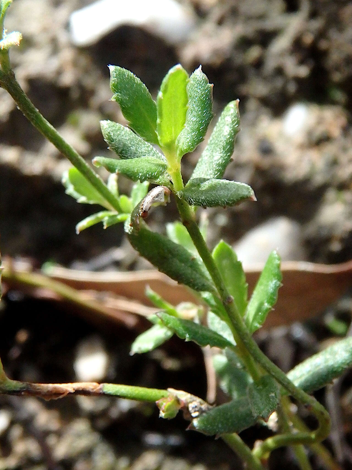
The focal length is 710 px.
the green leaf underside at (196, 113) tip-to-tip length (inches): 0.4
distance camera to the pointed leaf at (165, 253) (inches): 3.4
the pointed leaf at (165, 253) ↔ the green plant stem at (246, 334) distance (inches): 0.5
